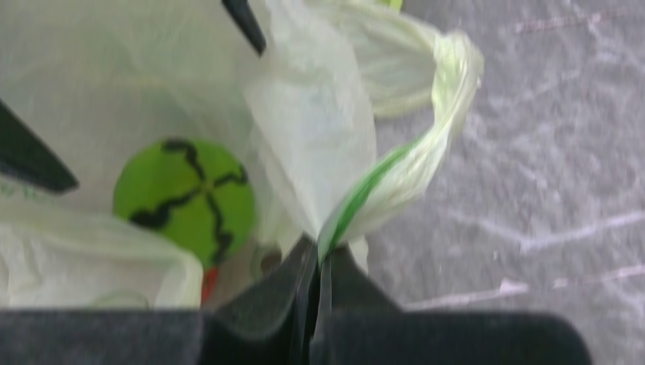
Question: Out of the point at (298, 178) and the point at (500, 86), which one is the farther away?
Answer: point at (500, 86)

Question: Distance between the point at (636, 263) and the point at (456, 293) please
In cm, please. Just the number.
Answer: 13.9

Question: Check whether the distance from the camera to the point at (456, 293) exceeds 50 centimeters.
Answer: nope

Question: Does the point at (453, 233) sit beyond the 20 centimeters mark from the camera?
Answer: yep

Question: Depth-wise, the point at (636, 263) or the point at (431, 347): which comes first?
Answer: point at (431, 347)

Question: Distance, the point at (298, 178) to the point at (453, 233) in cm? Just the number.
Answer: 24.0

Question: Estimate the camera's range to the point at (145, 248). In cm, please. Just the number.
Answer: 21.0

